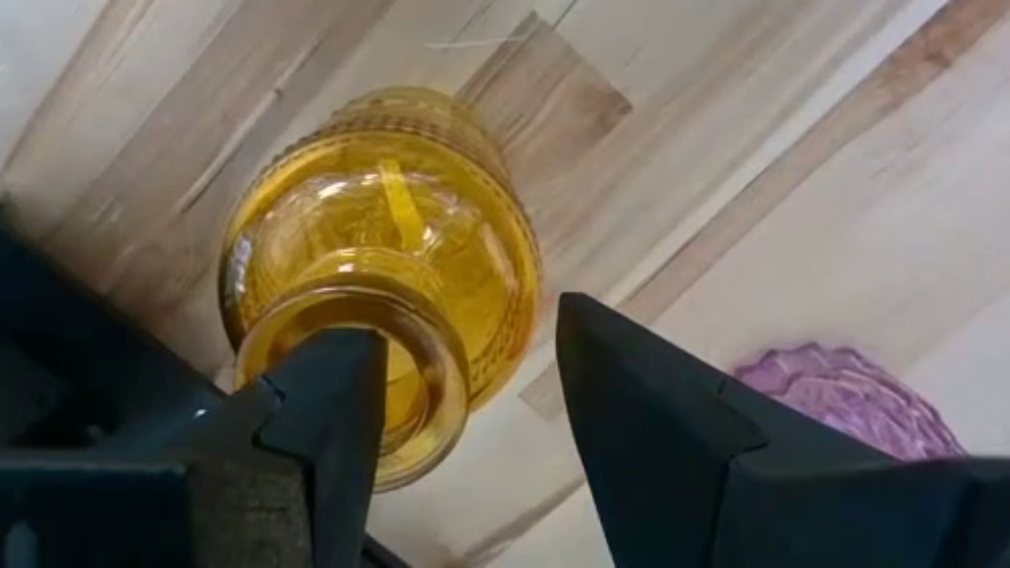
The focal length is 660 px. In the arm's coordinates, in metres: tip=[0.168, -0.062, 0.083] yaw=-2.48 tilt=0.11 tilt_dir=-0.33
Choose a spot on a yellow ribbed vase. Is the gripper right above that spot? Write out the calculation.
Yellow ribbed vase: pixel (400, 214)
Spot straight below the gripper: (482, 305)
Offset right in the picture ≈ -0.016 m
Offset up in the picture ≈ 0.016 m
Picture right, in the arm's axes = (cos(yaw), sin(yaw)) = (cos(-2.48), sin(-2.48)) = (-0.789, -0.614)
Picture up, in the arm's axes = (-sin(yaw), cos(yaw)) = (0.614, -0.789)
Move = offset right * picture right + offset up * picture up = -0.016 * (-0.789, -0.614) + 0.016 * (0.614, -0.789) = (0.022, -0.003) m
Goal = tip + move = (0.168, -0.062) + (0.022, -0.003) = (0.190, -0.065) m
Distance to move = sqrt(0.022^2 + (-0.003)^2) = 0.022 m
Lined up (within 0.02 m)? 0.022 >= 0.02, so no
